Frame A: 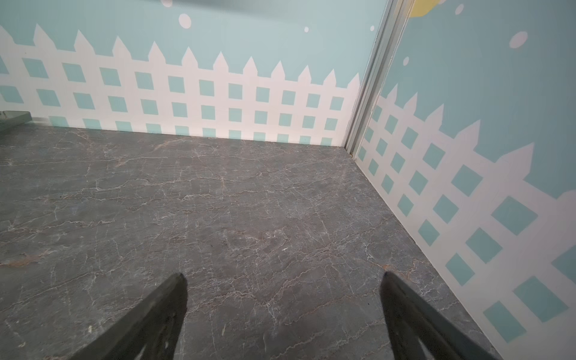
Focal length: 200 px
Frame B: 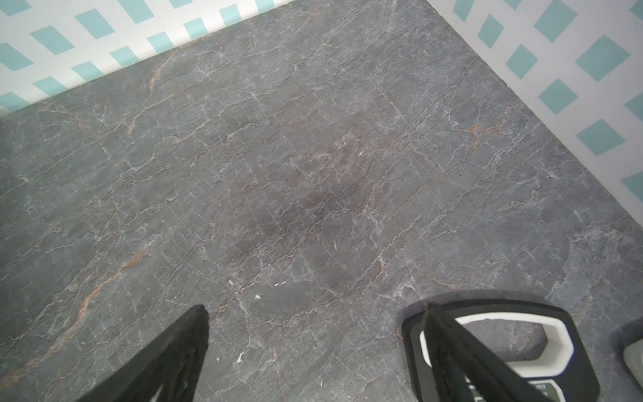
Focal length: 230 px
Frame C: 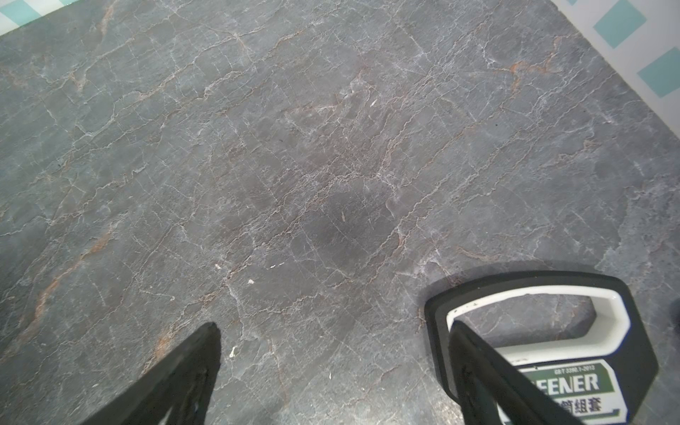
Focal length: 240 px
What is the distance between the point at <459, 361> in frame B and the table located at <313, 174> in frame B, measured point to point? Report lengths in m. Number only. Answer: 0.197
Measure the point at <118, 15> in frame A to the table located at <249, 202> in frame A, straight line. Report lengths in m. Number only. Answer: 0.387
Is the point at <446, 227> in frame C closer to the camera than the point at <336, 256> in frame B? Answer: Yep
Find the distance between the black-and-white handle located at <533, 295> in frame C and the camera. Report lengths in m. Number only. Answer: 0.168
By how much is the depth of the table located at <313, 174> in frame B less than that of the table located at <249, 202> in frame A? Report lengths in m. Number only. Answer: 0.057
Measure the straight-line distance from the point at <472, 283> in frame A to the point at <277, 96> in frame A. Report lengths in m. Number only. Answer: 0.446
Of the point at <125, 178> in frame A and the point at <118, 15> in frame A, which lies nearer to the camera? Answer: point at <125, 178> in frame A
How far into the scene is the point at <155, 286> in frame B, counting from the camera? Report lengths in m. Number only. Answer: 0.224
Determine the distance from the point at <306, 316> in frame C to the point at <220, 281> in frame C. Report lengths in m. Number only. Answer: 0.073
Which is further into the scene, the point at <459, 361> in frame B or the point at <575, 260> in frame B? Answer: point at <575, 260> in frame B
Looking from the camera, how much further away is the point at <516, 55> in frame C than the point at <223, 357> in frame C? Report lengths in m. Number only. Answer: 0.040
